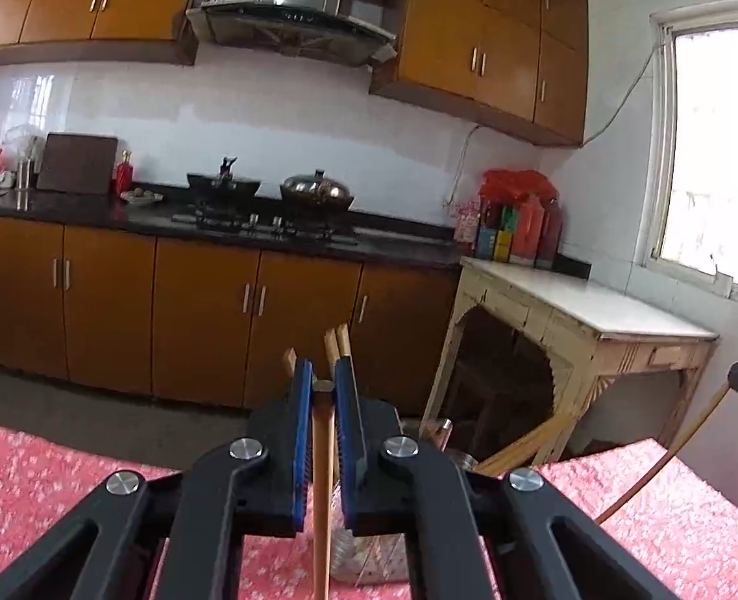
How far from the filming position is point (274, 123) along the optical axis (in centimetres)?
169.8

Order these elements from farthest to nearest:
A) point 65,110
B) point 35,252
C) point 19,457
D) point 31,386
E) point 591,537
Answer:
1. point 65,110
2. point 31,386
3. point 35,252
4. point 19,457
5. point 591,537

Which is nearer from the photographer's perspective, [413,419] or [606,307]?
[606,307]

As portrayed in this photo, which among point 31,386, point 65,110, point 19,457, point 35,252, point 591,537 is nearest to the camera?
point 591,537

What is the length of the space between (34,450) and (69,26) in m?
1.65

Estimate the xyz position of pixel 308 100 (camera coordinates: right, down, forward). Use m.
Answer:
(-0.270, -0.935, 1.708)

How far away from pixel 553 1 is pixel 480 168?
1063 mm

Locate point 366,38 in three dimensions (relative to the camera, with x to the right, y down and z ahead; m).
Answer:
(0.014, -1.009, 1.321)

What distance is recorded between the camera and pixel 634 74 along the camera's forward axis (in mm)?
1383

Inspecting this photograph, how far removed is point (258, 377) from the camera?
1475mm

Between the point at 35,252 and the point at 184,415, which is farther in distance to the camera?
the point at 184,415

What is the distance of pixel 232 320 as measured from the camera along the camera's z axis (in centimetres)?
137.2

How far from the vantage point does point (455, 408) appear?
147.8 centimetres

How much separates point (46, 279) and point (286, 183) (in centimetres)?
102.8

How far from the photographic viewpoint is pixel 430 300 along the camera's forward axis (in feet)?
5.13

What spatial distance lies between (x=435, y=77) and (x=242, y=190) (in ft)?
3.05

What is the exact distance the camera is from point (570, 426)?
900 mm

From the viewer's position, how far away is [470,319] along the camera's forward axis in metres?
1.55

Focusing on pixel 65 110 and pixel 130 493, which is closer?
pixel 130 493

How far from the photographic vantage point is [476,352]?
157.0 cm

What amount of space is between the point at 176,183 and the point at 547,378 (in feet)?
5.87

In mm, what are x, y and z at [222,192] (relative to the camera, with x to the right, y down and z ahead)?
(-541, -399, 1386)

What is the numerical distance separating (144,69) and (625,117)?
2.32 meters
